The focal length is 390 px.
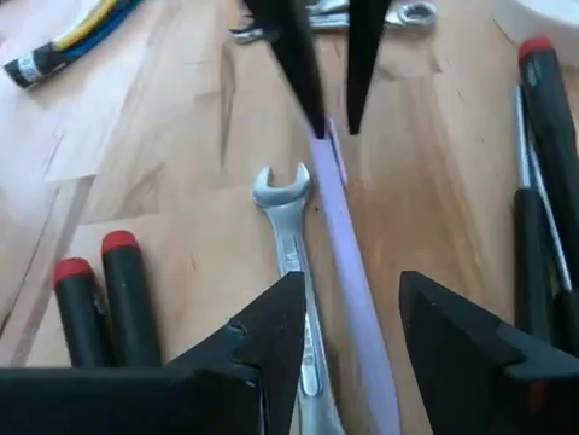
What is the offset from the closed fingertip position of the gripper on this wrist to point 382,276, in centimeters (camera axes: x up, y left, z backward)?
(0.0, -1.3, -2.6)

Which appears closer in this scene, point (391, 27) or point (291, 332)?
point (291, 332)

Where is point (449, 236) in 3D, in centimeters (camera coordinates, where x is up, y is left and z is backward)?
(-0.7, -5.7, -13.5)

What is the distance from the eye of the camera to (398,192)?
0.151 m

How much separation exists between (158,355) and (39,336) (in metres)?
0.059

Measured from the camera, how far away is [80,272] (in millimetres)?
158

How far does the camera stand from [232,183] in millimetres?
179

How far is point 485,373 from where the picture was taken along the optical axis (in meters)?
0.061

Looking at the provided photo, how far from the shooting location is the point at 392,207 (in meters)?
0.148

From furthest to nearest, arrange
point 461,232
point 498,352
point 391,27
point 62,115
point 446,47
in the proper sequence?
point 62,115 > point 391,27 > point 446,47 > point 461,232 > point 498,352

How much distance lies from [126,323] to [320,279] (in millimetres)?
69

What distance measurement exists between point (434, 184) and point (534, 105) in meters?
0.049

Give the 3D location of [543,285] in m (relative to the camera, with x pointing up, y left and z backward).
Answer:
(-0.020, -0.075, -0.109)

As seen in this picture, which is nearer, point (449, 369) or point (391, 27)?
point (449, 369)

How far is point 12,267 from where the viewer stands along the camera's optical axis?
7.41 inches

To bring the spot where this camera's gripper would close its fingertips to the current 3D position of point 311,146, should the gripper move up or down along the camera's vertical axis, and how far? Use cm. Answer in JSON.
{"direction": "up", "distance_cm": 5.2}

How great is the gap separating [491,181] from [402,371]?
3.07 inches

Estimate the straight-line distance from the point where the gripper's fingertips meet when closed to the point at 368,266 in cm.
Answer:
3.1

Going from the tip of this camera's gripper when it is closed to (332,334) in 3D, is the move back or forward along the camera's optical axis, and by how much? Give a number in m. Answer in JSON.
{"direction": "forward", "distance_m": 0.020}

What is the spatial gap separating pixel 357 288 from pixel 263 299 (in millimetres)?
56

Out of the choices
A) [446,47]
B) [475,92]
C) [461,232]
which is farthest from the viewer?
[446,47]

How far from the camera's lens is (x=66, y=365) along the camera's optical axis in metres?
0.151

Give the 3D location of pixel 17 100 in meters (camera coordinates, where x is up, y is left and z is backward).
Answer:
(0.078, 0.181, -0.276)

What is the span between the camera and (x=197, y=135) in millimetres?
204

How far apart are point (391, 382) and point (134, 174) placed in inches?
6.10

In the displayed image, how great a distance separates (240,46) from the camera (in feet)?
0.786
